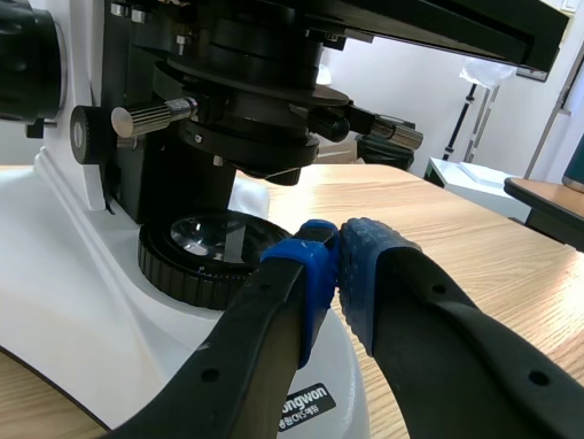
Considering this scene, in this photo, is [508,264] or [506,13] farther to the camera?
[508,264]

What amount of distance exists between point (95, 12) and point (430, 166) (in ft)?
6.618

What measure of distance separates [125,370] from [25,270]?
6.5cm

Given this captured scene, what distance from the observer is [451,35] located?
0.370ft

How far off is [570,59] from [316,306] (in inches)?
124.04

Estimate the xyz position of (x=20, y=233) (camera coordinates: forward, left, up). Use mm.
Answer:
(196, 118, -6)

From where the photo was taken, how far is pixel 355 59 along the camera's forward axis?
2080 millimetres

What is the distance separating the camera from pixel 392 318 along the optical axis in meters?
0.098

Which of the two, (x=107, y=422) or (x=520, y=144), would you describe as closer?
(x=107, y=422)

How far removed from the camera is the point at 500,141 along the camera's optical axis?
2702 mm

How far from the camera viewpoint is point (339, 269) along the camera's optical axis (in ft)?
0.413

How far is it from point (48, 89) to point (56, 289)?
0.094m

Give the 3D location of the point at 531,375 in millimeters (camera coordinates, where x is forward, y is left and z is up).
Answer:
(66, -37, -24)

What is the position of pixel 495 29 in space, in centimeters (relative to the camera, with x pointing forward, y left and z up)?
(12.4, -5.5, 5.2)

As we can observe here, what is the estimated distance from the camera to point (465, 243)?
49.3 centimetres

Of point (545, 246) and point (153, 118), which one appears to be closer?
point (153, 118)

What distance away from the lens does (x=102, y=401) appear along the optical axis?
16.1 cm

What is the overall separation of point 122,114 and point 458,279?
1.173ft

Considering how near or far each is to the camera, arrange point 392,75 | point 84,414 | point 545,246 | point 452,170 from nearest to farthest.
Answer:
point 84,414 < point 545,246 < point 452,170 < point 392,75

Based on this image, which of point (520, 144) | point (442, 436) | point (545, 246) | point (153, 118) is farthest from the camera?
point (520, 144)

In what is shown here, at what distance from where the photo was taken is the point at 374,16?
0.103m

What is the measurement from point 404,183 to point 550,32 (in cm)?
54.6

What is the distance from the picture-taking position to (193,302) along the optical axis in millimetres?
151
